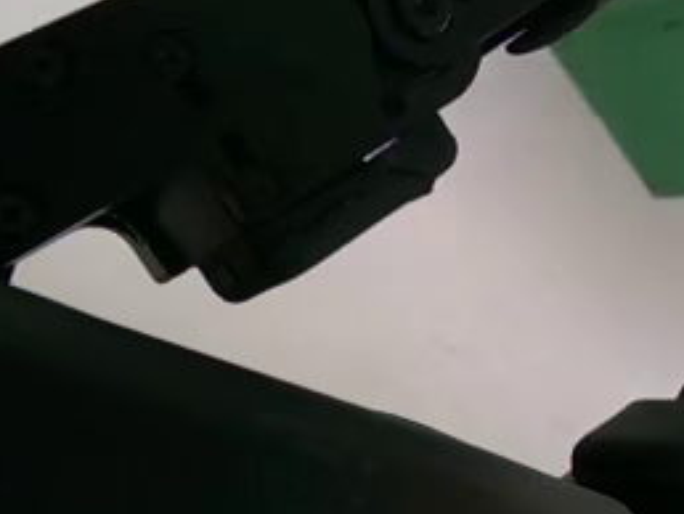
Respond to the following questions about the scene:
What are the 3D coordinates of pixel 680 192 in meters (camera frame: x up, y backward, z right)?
(0.013, -0.193, 0.065)

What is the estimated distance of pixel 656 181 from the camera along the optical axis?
194mm

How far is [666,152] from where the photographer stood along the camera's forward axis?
0.185 metres

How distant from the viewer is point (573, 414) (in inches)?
16.70

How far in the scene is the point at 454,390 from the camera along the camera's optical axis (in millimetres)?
454

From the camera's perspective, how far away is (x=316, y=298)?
0.431 m

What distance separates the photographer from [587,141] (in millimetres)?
272

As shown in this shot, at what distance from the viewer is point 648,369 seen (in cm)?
36.4

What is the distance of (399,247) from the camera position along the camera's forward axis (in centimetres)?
36.8

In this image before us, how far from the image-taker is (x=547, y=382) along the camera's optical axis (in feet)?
1.343
